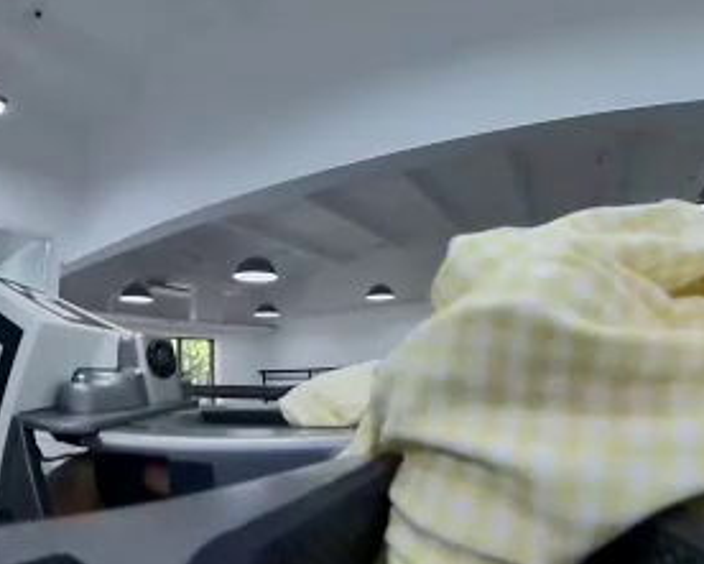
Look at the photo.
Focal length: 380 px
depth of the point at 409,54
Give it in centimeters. 181.3 centimeters
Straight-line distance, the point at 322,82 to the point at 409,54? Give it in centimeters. 51.6 centimeters
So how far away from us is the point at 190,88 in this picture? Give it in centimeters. 277.5 centimeters
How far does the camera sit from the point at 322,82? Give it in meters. 2.077 meters
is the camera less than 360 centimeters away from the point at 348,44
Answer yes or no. Yes
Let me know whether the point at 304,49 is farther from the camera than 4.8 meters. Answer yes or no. No
